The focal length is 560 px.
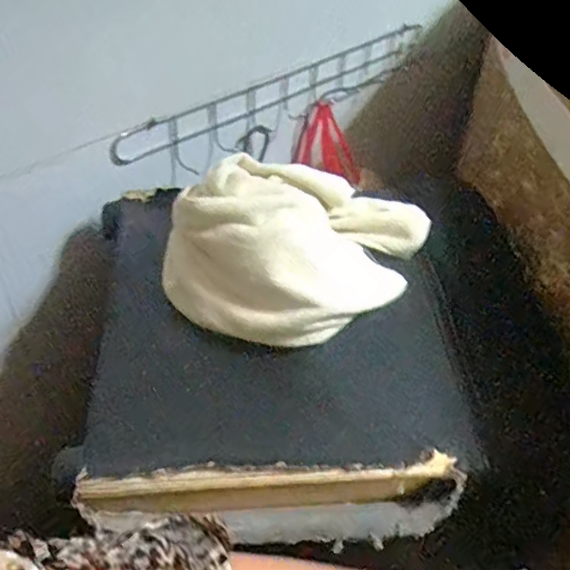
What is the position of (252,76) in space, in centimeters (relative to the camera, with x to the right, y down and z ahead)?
(-3.9, -25.1, 67.9)

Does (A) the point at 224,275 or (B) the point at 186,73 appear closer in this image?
(A) the point at 224,275

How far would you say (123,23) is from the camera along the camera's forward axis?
0.47 m

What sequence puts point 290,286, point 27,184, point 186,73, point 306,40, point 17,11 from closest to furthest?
point 17,11 < point 290,286 < point 27,184 < point 186,73 < point 306,40

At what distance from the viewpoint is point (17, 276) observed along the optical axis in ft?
2.08

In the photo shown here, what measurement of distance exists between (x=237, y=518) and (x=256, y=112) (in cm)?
49.0

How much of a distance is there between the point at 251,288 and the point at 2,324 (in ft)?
1.35

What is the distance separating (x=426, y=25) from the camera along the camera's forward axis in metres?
0.91

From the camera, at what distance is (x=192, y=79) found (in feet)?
1.99

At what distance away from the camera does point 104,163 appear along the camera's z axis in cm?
59.1

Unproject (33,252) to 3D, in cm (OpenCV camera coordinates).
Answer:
(-27.7, -3.6, 62.2)

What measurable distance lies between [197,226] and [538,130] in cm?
32.9

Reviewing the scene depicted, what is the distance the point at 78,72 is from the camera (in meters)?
0.46

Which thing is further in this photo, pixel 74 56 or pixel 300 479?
pixel 74 56

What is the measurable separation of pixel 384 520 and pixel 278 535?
0.07 metres

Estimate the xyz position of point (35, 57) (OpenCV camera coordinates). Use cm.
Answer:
(-17.4, -15.9, 39.4)

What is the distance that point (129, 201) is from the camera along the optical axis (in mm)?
538

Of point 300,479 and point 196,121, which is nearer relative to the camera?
point 300,479

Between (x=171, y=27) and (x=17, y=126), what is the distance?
7.09 inches

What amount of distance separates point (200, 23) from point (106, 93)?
131 mm

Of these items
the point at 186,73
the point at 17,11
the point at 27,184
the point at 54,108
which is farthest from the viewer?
the point at 186,73

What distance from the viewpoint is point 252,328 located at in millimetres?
415

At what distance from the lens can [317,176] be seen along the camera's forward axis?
1.591 feet
